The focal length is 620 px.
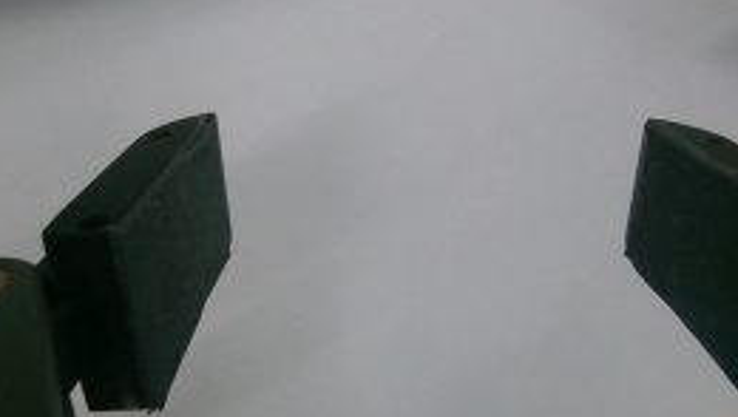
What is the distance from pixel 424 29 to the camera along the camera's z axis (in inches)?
9.33

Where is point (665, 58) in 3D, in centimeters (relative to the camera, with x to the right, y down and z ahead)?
(14.5, -7.4, 29.2)

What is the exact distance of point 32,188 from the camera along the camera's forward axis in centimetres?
15.9

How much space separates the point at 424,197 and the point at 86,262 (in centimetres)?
14.1

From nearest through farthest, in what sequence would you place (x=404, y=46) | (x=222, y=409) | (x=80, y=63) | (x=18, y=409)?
(x=18, y=409)
(x=222, y=409)
(x=80, y=63)
(x=404, y=46)

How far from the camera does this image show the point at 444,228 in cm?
20.2

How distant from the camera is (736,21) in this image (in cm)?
33.5

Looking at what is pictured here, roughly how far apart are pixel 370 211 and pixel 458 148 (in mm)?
45

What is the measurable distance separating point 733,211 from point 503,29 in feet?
0.617

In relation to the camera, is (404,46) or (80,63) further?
(404,46)

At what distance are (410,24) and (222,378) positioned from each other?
148 mm

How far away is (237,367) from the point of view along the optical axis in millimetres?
160

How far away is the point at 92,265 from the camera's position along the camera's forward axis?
7.4 centimetres

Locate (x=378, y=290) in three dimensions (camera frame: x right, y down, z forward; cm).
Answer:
(0.3, 2.4, 18.4)

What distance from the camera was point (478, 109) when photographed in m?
0.230

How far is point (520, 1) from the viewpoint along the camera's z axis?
0.267 m

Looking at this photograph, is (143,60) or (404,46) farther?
(404,46)

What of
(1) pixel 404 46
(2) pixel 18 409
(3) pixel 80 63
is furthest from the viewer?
(1) pixel 404 46

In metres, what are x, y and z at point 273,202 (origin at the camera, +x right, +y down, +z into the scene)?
(-0.028, -0.002, 0.183)

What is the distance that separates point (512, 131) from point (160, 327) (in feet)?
0.577

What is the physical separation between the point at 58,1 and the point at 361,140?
0.101 m

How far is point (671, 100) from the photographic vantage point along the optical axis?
27.9cm
